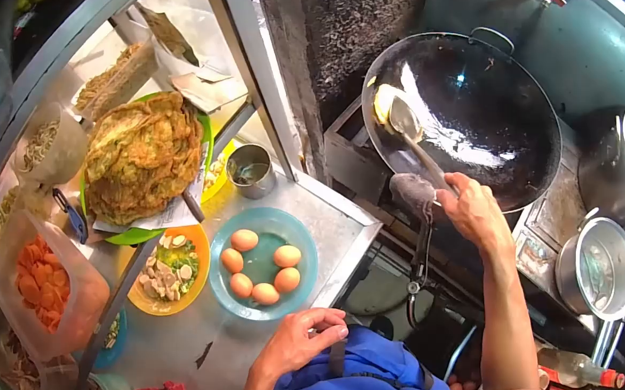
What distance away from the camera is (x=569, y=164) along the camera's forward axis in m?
0.691

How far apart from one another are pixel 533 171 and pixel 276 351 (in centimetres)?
67.0

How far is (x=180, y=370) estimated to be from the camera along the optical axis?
595mm

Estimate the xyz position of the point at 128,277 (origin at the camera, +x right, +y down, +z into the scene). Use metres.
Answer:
(-0.250, 0.099, 0.381)

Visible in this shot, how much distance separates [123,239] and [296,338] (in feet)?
0.882

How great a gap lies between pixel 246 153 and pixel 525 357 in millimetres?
596

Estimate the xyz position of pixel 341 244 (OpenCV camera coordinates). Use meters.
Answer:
(0.058, 0.098, 0.650)

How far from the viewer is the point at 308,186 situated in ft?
2.292

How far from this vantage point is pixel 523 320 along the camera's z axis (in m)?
0.312

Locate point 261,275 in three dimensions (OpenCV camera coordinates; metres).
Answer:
(-0.100, 0.155, 0.622)

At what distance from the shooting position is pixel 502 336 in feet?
1.038

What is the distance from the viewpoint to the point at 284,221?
63.9 cm

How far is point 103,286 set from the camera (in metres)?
0.352

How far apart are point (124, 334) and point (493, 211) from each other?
737 millimetres

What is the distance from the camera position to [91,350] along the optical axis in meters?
0.349

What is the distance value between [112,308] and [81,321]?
50mm

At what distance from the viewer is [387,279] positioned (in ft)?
4.353
